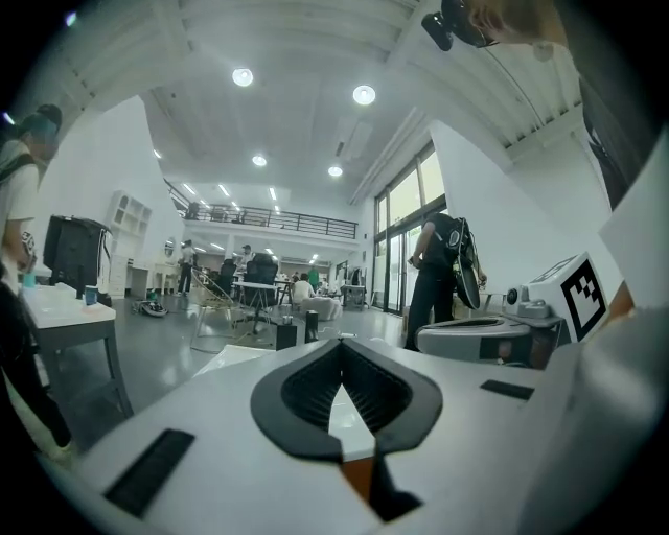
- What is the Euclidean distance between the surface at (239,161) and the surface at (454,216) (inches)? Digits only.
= 290.4
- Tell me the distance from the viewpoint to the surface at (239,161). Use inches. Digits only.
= 201.9
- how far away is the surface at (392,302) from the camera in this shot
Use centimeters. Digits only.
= 447.2
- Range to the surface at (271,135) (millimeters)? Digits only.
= 4185
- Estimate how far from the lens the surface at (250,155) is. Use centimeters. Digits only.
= 493.0
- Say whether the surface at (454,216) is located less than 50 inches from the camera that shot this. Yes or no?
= No.
